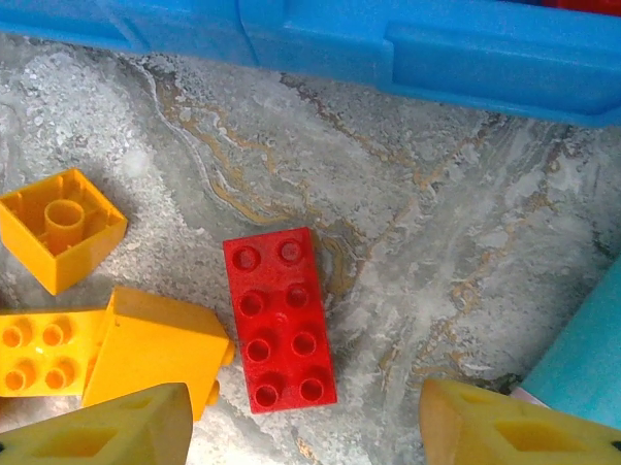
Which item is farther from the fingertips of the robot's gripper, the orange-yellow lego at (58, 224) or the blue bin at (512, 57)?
The orange-yellow lego

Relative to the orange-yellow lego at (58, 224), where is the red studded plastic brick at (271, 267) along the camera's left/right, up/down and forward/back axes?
Right by 3.3 inches; down by 0.6 inches; back by 0.6 inches

